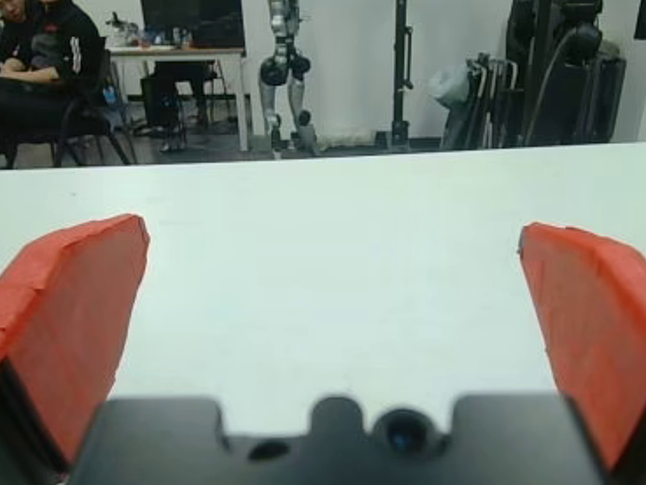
As seen in the photo, which lies farther from the camera: the surface at (291, 316) or the surface at (631, 88)? Reply in plain English. -> The surface at (631, 88) lies farther out.
Could you check if the surface at (373, 230) is closer to the camera than 600 millimetres? Reply YES or NO. -> YES
How far off is the surface at (576, 97) from whoever took this picture? Reply in plain English. -> 2485 millimetres from the camera.
From the camera's point of view, is the surface at (356, 284) or the surface at (582, 55) farther away? Reply in plain English. -> The surface at (582, 55) is farther.
Tell me the distance from the viewpoint to the surface at (494, 174). Reply in plain English. -> I'd estimate 625 millimetres.
Measure the surface at (631, 88) to the surface at (582, 55), straight line. Reply in plain English. -> I get 627 millimetres.
